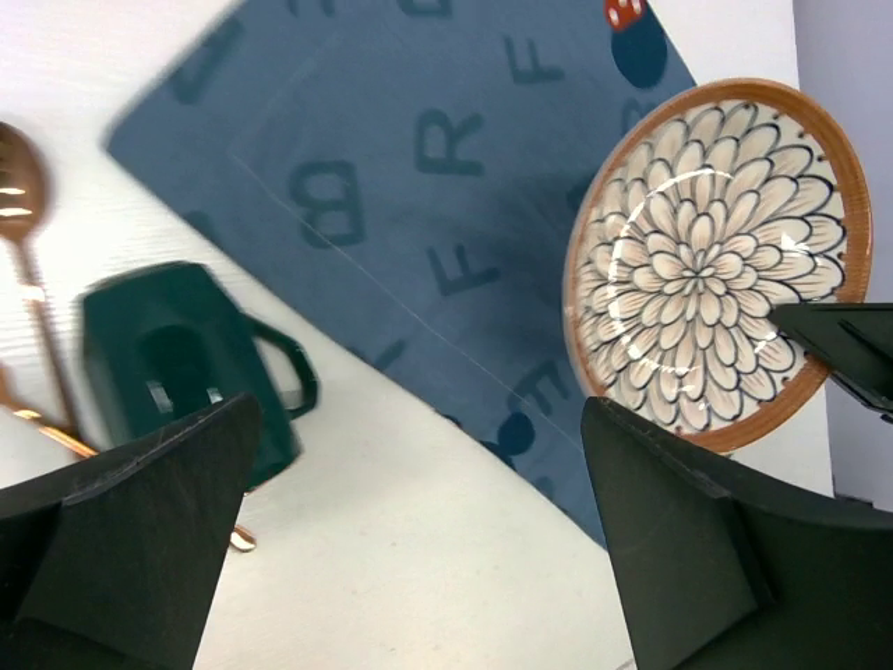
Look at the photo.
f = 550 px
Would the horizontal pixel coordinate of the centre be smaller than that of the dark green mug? no
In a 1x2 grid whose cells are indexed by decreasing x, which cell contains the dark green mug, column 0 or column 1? column 1
